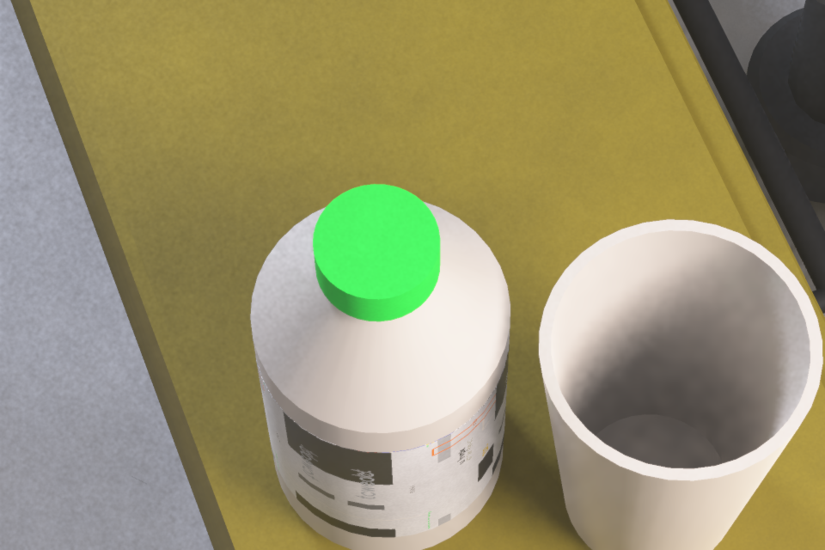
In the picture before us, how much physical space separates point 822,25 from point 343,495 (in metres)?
0.282

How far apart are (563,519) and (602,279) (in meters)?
0.095

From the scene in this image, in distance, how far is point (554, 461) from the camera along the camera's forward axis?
2.366ft

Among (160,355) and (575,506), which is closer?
(575,506)

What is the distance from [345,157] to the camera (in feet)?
2.500

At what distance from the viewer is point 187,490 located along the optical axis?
89.2 centimetres

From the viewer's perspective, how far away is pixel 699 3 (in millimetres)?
871

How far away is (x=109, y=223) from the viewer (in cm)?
78.2

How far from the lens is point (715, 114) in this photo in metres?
0.775

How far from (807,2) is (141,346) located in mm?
257

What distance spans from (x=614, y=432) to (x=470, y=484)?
5.5 centimetres

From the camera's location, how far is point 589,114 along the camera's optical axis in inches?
30.20

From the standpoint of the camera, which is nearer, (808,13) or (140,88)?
(140,88)

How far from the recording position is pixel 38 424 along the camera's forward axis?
903 millimetres

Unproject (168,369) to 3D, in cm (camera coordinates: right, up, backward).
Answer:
(-7.0, -2.7, -73.4)

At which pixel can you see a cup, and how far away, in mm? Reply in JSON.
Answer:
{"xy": [673, 381], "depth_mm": 704}

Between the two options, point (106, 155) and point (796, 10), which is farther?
point (796, 10)

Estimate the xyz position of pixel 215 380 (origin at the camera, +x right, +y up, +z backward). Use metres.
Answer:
(-0.056, -0.030, -0.733)
